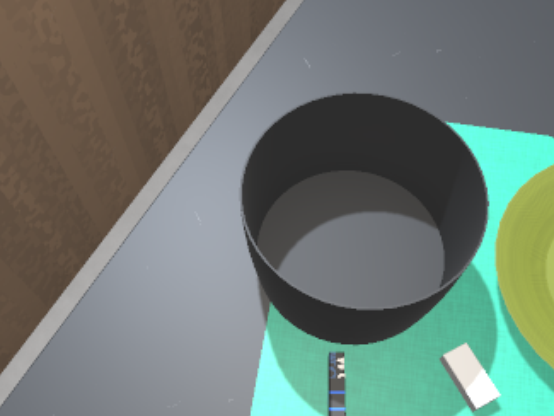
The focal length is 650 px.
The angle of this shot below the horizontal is 62 deg.
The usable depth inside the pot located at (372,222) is 11.1 centimeters.
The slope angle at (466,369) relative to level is 1 deg.
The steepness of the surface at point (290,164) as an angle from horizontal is 85 deg.
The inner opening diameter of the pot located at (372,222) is 18.9 centimeters.
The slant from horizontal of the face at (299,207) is 0 deg.
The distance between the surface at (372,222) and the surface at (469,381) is 16.8 centimeters.
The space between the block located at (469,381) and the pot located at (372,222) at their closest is 3.5 centimeters.
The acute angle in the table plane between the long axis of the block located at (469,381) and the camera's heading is 26 deg.
